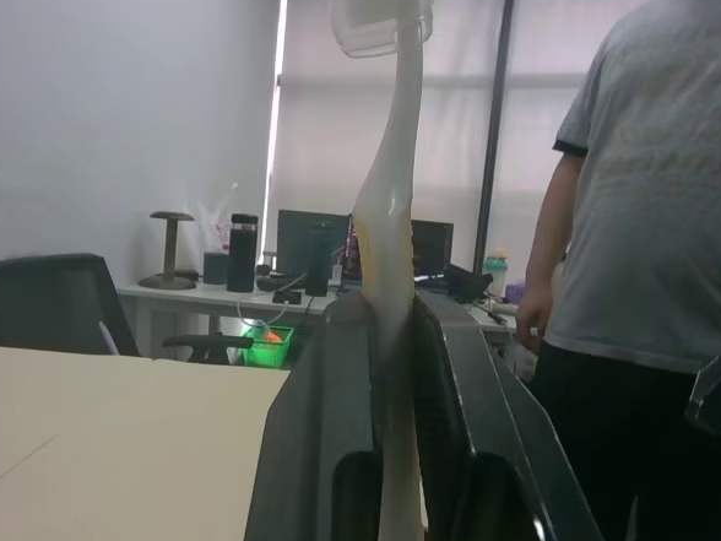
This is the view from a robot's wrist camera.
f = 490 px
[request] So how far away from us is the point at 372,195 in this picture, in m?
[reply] 0.091
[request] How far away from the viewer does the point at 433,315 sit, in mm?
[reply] 81
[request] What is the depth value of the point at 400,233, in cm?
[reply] 9.0
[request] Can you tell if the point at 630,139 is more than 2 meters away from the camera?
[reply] no
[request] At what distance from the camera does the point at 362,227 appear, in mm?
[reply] 91
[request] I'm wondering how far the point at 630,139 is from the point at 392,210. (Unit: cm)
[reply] 81.3
